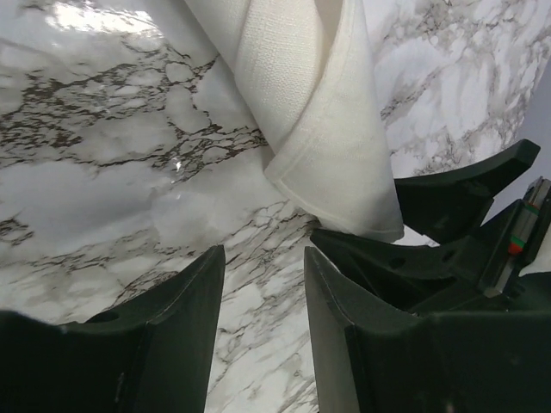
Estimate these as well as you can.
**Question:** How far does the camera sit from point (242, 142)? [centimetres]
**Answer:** The camera is 18.3 cm from point (242, 142).

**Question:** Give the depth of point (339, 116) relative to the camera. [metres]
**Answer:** The camera is 0.155 m from point (339, 116).

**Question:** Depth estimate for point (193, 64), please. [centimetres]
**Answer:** The camera is 14.8 cm from point (193, 64).

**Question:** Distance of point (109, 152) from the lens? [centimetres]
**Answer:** I'd estimate 13.9 cm.

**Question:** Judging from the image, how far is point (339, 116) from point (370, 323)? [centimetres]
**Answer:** Close to 11.0 cm.

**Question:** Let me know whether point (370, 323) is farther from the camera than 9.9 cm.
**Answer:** no

